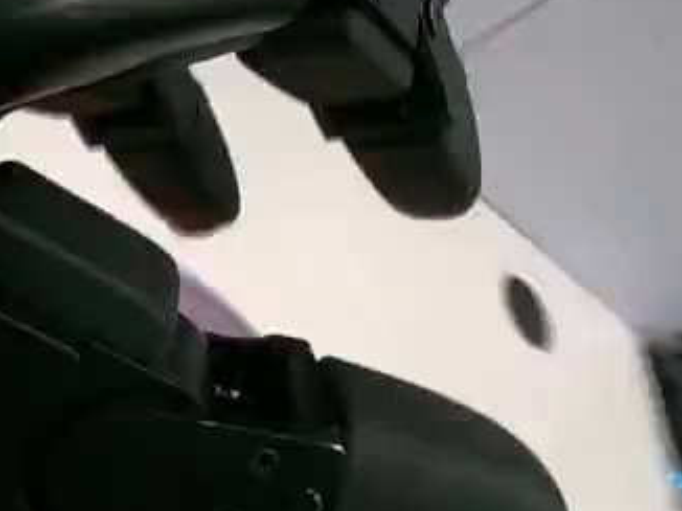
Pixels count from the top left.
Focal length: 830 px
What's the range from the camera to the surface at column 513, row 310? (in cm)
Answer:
54.0cm
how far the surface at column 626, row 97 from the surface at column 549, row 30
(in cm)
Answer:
6.6cm
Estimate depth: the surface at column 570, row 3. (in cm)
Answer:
43.2cm
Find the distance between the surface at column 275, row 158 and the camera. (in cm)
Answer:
43.7cm
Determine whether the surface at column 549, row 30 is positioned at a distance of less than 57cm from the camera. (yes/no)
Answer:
yes
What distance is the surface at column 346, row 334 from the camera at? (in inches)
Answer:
16.1in
